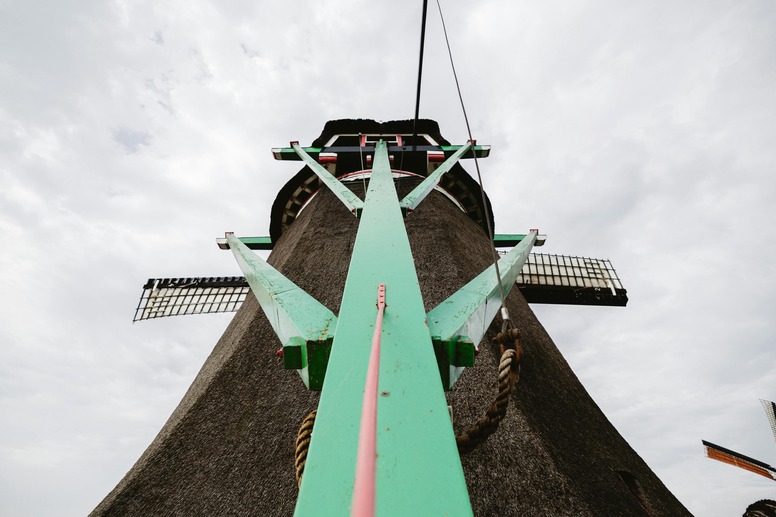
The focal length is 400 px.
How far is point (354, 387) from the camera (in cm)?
178.7
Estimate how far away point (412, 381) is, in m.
1.808
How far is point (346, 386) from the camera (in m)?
1.798
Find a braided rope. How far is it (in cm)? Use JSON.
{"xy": [502, 396], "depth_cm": 201.8}
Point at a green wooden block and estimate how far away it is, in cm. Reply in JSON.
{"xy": [317, 362], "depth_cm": 206.1}
